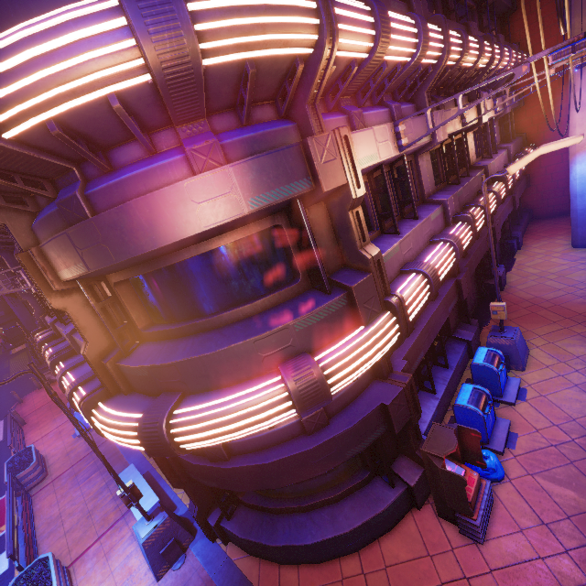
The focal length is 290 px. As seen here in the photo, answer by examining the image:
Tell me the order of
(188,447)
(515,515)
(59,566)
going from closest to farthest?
(188,447) < (515,515) < (59,566)

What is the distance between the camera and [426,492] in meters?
6.50

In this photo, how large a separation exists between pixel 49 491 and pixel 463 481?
564 inches

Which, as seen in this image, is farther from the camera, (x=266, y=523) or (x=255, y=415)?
(x=266, y=523)

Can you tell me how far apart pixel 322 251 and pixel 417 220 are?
3.75 m

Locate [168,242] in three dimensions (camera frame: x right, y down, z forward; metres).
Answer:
(-1.64, -0.67, 3.88)

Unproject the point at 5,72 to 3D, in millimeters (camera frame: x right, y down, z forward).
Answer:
(-2752, -2111, 2809)

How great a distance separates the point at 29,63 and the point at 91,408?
5.39 meters

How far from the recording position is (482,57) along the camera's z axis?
9.14 meters

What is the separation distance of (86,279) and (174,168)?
264cm

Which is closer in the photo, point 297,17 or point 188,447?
point 297,17

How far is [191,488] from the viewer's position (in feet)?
22.6

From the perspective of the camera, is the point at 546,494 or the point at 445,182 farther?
the point at 445,182

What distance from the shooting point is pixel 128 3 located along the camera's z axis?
2.69 meters

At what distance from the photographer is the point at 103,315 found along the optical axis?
5156mm

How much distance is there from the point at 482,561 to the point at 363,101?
9.07 meters

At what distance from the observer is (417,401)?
6039mm

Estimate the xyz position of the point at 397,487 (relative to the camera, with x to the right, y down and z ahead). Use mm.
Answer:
(2257, 4189, 6309)

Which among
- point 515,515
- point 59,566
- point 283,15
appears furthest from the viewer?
point 59,566

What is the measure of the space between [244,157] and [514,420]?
8852mm

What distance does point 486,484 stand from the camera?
230 inches

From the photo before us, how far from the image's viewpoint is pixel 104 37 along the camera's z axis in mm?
2793

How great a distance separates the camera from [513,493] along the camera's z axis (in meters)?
6.10
